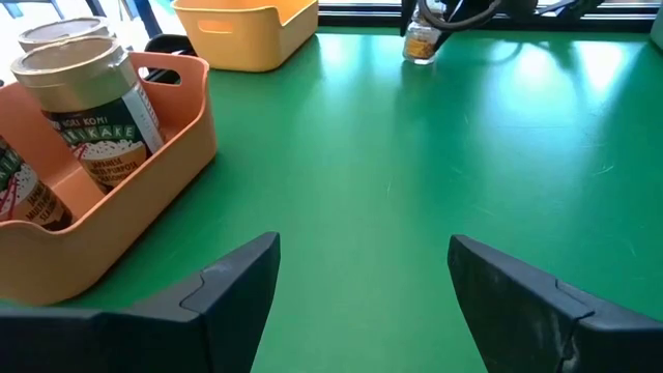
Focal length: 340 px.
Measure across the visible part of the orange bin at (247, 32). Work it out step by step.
Real size ≈ 17.2 cm
Opposite edges: (188, 35), (311, 35)
Apparent size = 311 - 188 = 123 px
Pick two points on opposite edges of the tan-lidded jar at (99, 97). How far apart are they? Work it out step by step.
Real size ≈ 5.9 cm
Opposite edges: (56, 130), (134, 71)
Apparent size = √((134 - 56)² + (130 - 71)²) = 98 px
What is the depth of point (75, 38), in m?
0.21
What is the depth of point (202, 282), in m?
0.07
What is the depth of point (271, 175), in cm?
28.1
